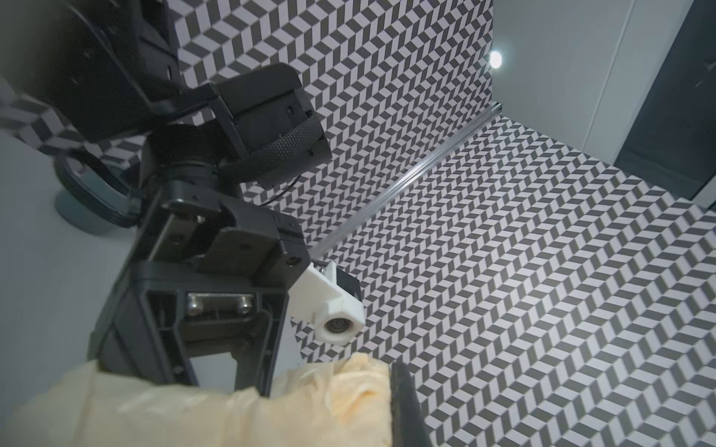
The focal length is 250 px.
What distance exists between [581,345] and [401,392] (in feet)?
1.95

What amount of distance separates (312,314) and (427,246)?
570mm

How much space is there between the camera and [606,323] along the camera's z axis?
48.3 centimetres

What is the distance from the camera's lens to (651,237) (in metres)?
0.54

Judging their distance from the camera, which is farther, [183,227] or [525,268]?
[525,268]

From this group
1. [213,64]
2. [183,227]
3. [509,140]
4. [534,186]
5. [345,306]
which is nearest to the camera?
[183,227]

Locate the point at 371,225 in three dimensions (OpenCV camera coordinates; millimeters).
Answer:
(15, -13, 821)

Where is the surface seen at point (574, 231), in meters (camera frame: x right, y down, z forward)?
(0.489, 0.004, 0.594)

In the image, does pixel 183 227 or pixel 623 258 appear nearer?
pixel 183 227

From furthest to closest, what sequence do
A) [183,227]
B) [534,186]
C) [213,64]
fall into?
[534,186] → [213,64] → [183,227]

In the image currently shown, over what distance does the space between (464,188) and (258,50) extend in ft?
2.03

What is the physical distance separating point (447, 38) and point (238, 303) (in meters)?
0.79

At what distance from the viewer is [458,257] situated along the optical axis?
0.66 meters

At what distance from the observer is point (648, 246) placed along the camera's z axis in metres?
0.53

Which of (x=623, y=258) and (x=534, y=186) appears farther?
(x=534, y=186)

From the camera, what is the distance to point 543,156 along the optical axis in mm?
741

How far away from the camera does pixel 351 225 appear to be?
825 mm

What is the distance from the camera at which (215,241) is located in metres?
0.12

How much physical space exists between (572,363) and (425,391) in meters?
0.28

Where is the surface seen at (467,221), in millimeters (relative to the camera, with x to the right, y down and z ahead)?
(283, -20, 707)

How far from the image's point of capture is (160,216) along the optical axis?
111 mm

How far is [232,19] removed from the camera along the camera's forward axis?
426 mm

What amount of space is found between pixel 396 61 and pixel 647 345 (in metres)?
0.74
